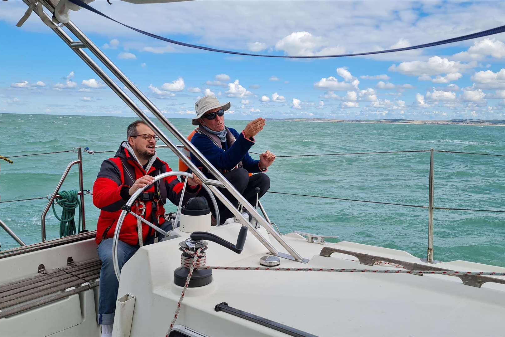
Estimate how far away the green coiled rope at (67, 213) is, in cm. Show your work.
Opposite edges: (63, 190), (72, 235)
Actual size ~ 32.0 cm
Size in the image = sqrt((72 - 63)**2 + (235 - 190)**2) = 46 px
Focal length ~ 430 px
Distance from the camera = focal length * actual size / size in the image = 430 * 32.0 / 46 = 299.1 cm
